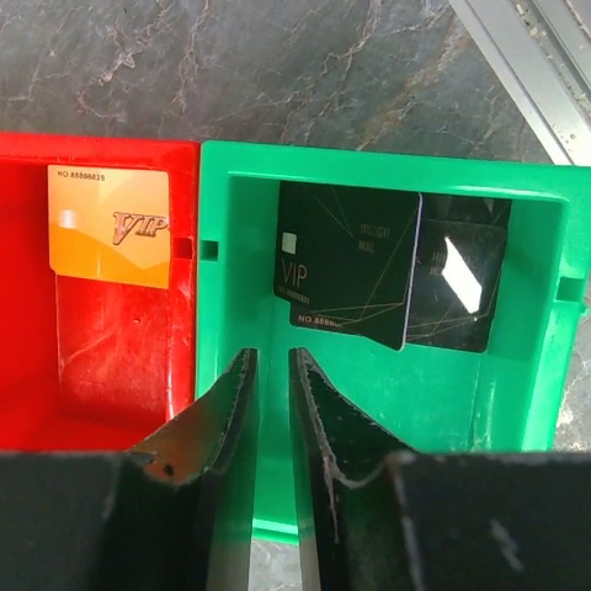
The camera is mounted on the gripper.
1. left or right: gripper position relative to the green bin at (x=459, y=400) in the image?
left
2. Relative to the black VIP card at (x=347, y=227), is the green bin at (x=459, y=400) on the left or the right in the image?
right
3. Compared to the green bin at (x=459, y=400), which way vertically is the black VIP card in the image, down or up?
up
